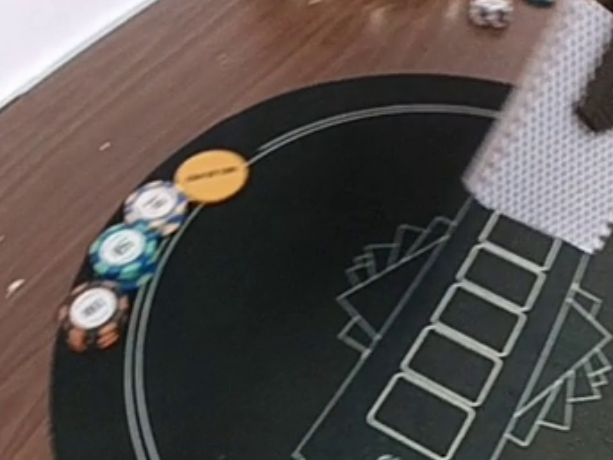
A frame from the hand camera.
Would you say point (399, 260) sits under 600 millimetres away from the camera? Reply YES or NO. YES
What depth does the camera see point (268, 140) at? 17.3 inches
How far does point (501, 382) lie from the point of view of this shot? 11.9 inches
